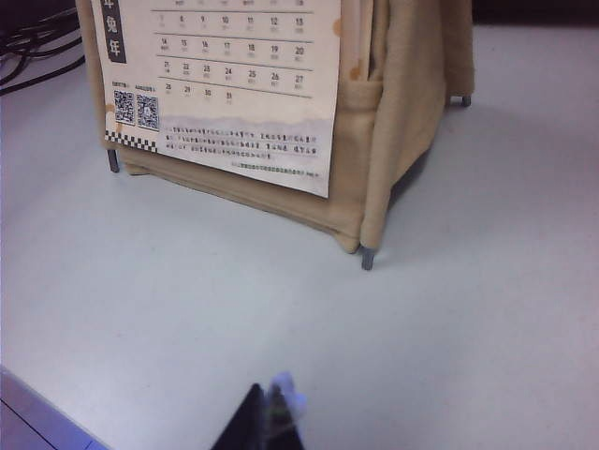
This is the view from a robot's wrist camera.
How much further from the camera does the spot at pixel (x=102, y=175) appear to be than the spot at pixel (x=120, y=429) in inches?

4.5 inches

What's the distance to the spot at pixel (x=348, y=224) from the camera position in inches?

7.8 inches

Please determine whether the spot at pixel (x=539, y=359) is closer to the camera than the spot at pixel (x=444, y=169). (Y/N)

Y

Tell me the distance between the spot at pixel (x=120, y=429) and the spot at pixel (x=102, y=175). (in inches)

6.8 inches

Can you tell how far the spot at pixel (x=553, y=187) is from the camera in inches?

8.1 inches

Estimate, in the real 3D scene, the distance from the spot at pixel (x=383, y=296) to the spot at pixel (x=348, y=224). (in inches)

1.4 inches

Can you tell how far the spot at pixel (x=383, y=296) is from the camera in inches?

7.4 inches

